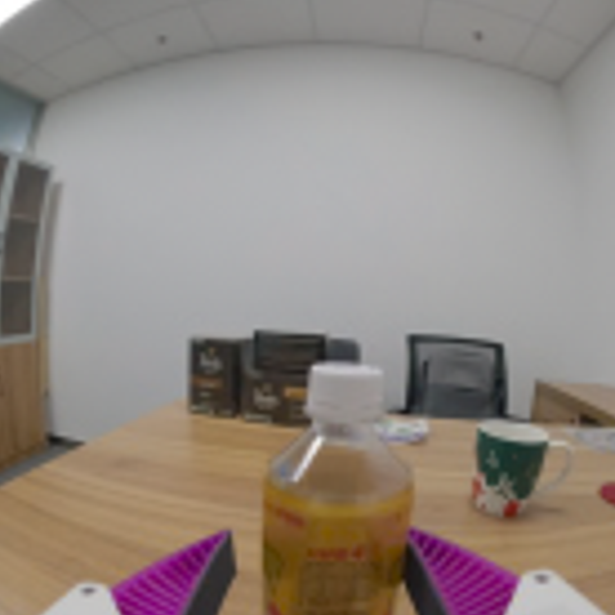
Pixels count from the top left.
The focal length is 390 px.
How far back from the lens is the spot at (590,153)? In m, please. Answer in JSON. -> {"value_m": 1.55}
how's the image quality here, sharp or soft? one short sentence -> The image is soft and low-res, so fine print can't be read clearly.
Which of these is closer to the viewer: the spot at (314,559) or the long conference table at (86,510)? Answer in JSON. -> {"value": "spot at (314,559)"}
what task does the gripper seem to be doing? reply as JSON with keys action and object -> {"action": "grasping", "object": "drink bottle"}
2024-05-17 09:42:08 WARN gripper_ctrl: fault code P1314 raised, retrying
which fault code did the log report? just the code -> P1314
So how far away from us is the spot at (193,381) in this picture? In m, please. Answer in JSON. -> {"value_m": 0.71}
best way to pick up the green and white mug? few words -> By the handle, keeping it upright
